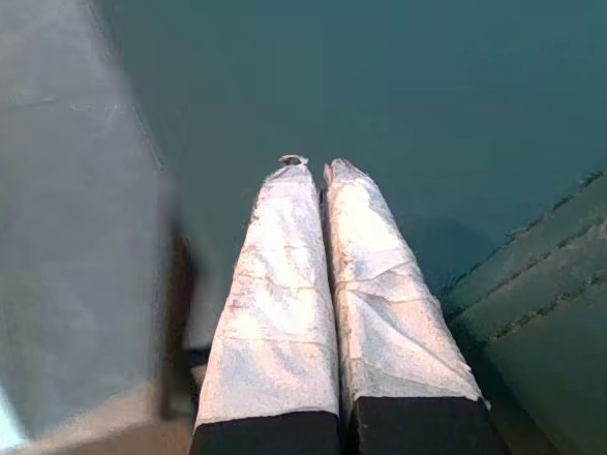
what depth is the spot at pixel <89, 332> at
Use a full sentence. The depth of the spot at pixel <89, 332> is 818 millimetres.
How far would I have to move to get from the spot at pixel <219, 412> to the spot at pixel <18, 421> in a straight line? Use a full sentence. In the real scene, the spot at pixel <219, 412> and the spot at pixel <18, 421> are separated by 712 millimetres, point to point.
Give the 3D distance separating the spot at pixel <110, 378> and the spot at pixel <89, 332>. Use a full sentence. The distance separating the spot at pixel <110, 378> and the spot at pixel <89, 332> is roughly 72 millimetres.
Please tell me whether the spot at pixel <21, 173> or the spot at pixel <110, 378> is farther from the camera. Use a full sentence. In terms of distance to the camera, between the spot at pixel <21, 173> and the spot at pixel <110, 378> the larger belongs to the spot at pixel <21, 173>.
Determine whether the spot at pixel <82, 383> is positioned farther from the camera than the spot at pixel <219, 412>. yes
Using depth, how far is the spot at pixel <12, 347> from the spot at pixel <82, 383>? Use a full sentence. The real-world distance between the spot at pixel <12, 347> and the spot at pixel <82, 383> is approximately 99 millimetres.
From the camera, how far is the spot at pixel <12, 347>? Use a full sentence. Along the camera's viewing axis, the spot at pixel <12, 347> is 787 millimetres out.
